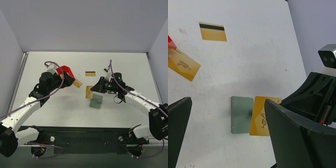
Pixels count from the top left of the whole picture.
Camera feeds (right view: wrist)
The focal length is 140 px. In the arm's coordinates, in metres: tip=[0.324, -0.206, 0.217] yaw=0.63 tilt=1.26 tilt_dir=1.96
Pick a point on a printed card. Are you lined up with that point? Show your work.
Printed card: at (180, 64)
Where the gripper would land if lowered vertically: (176, 113)
Error right in the picture: about -0.006 m (measured parallel to the ground, though from here the point appears right of the landing spot)
Error up in the picture: about 0.116 m
Picture right, in the arm's axes = (cos(yaw), sin(yaw)) = (cos(0.63), sin(0.63)) = (0.808, 0.589)
Picture up, in the arm's axes = (-sin(yaw), cos(yaw)) = (-0.589, 0.808)
Move = error right * picture right + error up * picture up = -0.006 * (0.808, 0.589) + 0.116 * (-0.589, 0.808) = (-0.073, 0.090) m
Goal = tip + move = (0.324, -0.206) + (-0.073, 0.090) = (0.251, -0.116) m
Distance to move = sqrt((-0.073)^2 + 0.090^2) = 0.116 m
Lined up (within 0.02 m)? 0.116 >= 0.02, so no
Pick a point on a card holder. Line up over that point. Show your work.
Card holder: at (241, 115)
Where the gripper would land if lowered vertically: (176, 113)
Error right in the picture: about 0.179 m
Error up in the picture: about 0.008 m
Picture right, in the arm's axes = (cos(yaw), sin(yaw)) = (cos(0.63), sin(0.63)) = (0.808, 0.589)
Picture up, in the arm's axes = (-sin(yaw), cos(yaw)) = (-0.589, 0.808)
Move = error right * picture right + error up * picture up = 0.179 * (0.808, 0.589) + 0.008 * (-0.589, 0.808) = (0.140, 0.112) m
Goal = tip + move = (0.324, -0.206) + (0.140, 0.112) = (0.464, -0.094) m
Distance to move = sqrt(0.140^2 + 0.112^2) = 0.179 m
Already lined up (within 0.02 m)? 0.179 >= 0.02, so no
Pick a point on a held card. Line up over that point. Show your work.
Held card: at (260, 115)
Where the gripper would land if lowered vertically: (176, 113)
Error right in the picture: about 0.124 m
Error up in the picture: about -0.004 m
Picture right, in the arm's axes = (cos(yaw), sin(yaw)) = (cos(0.63), sin(0.63)) = (0.808, 0.589)
Picture up, in the arm's axes = (-sin(yaw), cos(yaw)) = (-0.589, 0.808)
Move = error right * picture right + error up * picture up = 0.124 * (0.808, 0.589) + (-0.004) * (-0.589, 0.808) = (0.103, 0.070) m
Goal = tip + move = (0.324, -0.206) + (0.103, 0.070) = (0.427, -0.136) m
Distance to move = sqrt(0.103^2 + 0.070^2) = 0.125 m
Already lined up (within 0.02 m)? 0.125 >= 0.02, so no
